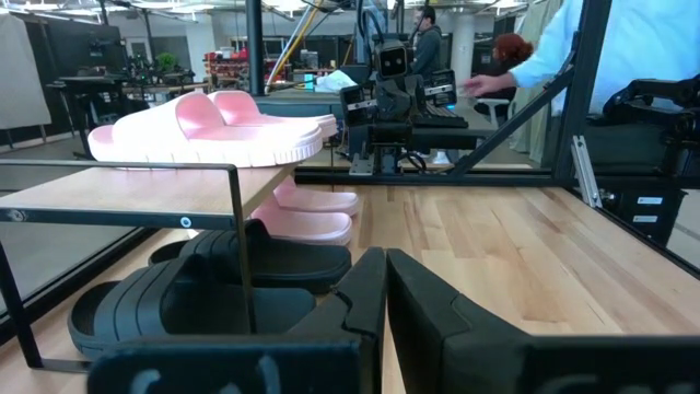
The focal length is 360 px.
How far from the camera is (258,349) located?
0.034 metres

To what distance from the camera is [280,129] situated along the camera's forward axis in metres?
0.402

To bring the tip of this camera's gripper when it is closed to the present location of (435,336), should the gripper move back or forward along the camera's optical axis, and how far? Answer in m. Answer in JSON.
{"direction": "back", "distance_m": 0.049}

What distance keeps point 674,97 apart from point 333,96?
0.829 metres

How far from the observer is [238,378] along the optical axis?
0.035 metres

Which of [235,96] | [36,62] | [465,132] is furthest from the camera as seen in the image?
[36,62]

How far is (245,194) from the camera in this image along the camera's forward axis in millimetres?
283

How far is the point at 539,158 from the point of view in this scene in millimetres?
828

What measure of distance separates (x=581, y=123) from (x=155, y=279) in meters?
0.779

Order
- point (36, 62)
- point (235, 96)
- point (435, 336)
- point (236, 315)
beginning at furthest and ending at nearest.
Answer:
point (36, 62), point (235, 96), point (236, 315), point (435, 336)

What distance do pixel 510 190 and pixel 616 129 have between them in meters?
0.320

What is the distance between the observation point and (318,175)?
755 mm

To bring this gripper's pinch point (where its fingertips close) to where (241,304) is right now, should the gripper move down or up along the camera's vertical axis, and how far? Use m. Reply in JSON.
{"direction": "down", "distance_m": 0.078}

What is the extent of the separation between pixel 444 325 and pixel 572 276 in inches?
18.80

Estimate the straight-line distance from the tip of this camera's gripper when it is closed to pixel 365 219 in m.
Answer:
0.484

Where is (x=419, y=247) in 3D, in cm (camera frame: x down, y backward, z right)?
(6.9, -51.2, 9.6)

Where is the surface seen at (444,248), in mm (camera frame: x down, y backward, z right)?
(70, -508, 131)

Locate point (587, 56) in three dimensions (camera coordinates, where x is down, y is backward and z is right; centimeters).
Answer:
(-27.0, -65.9, 44.2)

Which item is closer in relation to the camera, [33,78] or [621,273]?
[621,273]

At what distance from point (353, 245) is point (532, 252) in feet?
0.834

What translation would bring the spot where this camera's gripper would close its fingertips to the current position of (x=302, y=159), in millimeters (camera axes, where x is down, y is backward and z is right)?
(-62, -263, -63)

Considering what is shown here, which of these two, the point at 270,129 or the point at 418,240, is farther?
the point at 418,240

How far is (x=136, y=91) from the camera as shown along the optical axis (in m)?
3.419

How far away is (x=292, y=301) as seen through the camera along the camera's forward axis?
1.089 ft

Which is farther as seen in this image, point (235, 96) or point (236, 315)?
point (235, 96)

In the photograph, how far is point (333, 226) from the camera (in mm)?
487

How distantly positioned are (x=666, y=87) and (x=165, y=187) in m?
0.922
